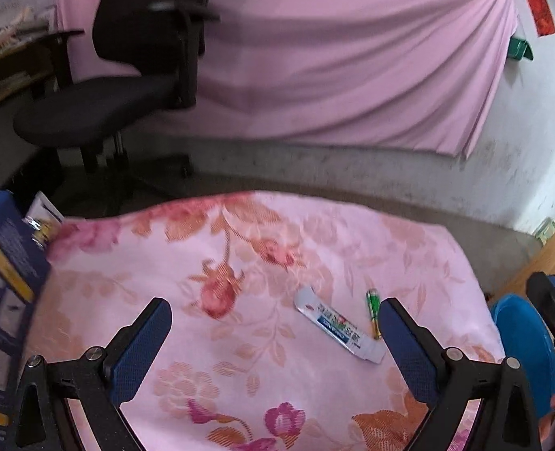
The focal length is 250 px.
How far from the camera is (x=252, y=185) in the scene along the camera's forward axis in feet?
3.527

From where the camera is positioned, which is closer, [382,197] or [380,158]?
[380,158]

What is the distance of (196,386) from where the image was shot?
4.15 inches

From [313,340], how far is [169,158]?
3.252 feet

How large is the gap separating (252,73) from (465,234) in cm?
141.4

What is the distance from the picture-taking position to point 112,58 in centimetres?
56.6

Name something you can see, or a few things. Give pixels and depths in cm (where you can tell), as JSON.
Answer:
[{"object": "white toothpaste tube", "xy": [338, 330], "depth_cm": 15.7}, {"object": "pink sheet", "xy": [352, 58], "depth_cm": 70.5}, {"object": "black office chair", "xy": [129, 58], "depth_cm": 57.7}, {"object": "green battery", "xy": [373, 313]}, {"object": "pink floral cloth", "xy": [255, 281], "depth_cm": 17.4}]

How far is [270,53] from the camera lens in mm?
693

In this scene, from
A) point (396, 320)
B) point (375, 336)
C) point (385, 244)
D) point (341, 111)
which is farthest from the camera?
point (341, 111)

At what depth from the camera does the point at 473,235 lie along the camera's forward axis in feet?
3.944

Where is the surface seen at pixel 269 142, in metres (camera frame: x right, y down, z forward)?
(-0.034, -0.343, 0.995)

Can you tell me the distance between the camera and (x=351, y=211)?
0.251m

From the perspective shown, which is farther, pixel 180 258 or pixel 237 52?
pixel 237 52

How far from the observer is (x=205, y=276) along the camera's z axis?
16.7 cm

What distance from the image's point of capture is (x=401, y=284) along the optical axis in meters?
0.199

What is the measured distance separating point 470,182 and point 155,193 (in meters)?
1.616

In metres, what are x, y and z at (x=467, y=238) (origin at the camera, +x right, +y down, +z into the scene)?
(1.130, 0.071, 1.159)

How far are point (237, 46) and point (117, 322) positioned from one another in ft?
2.808
